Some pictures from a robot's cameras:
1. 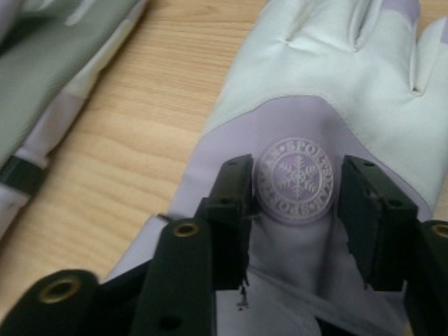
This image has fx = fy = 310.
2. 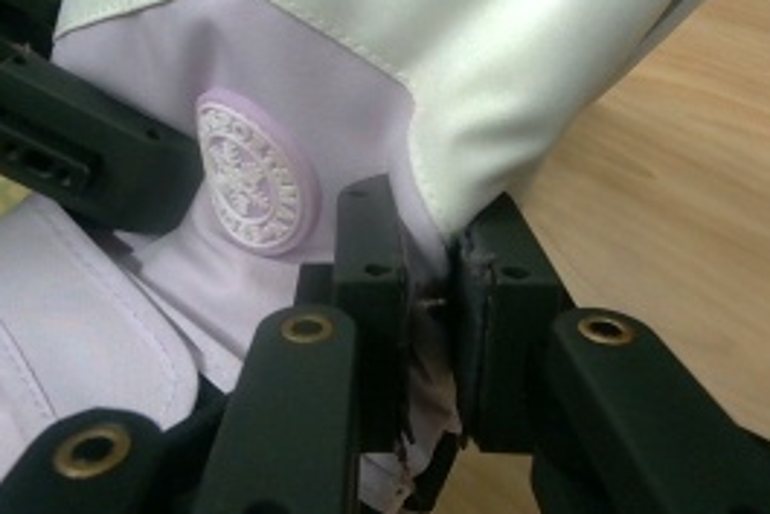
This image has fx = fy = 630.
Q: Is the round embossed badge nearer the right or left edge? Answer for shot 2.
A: left
